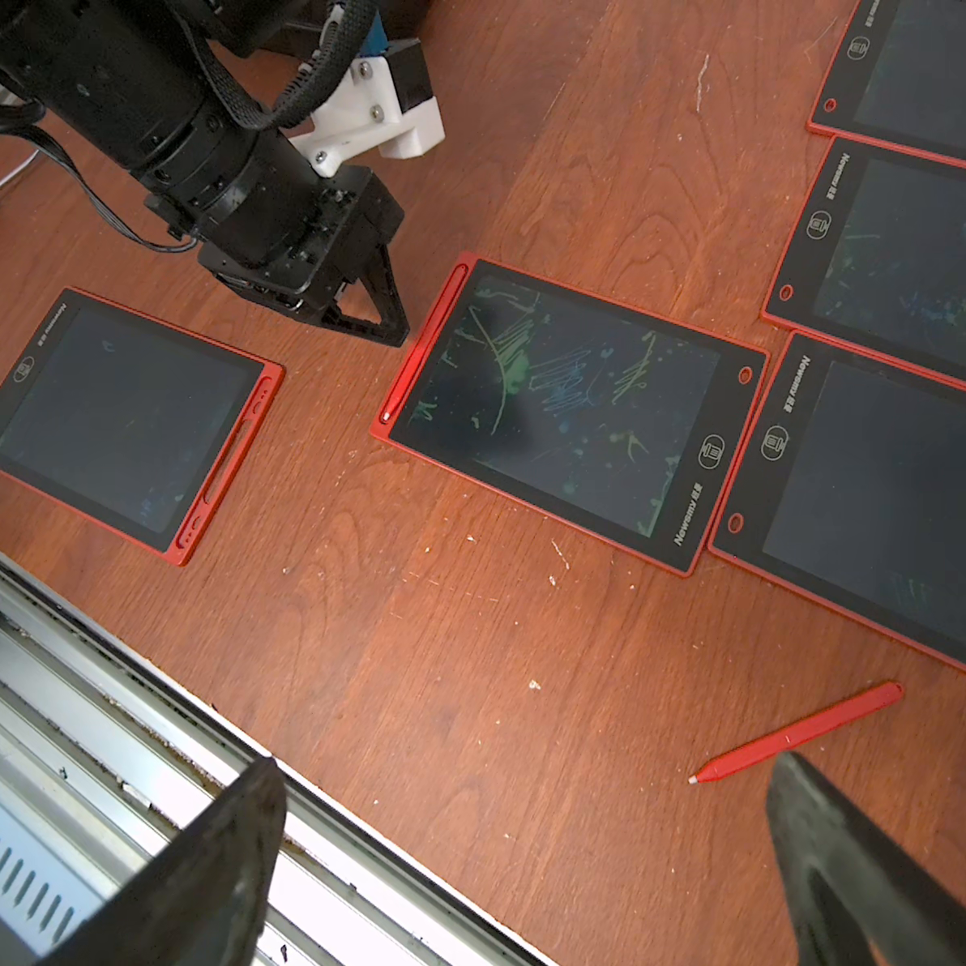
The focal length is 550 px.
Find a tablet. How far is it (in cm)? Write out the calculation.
Location: (564, 396)
Edges: (529, 505), (612, 302)
Apparent size = sqrt((612 - 529)^2 + (505 - 302)^2) = 219 px
Actual size ≈ 13.7 cm
Distance = focal length * actual size / apparent size = 550 * 13.7 / 219 = 34.4 cm
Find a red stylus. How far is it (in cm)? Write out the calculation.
Location: (796, 734)
Edges: (689, 781), (902, 687)
Apparent size = sqrt((902 - 689)^2 + (781 - 687)^2) = 233 px
Actual size ≈ 11.8 cm
Distance = focal length * actual size / apparent size = 550 * 11.8 / 233 = 27.9 cm
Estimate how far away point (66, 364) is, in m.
0.405
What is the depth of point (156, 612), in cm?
34.5
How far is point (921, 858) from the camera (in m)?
0.261
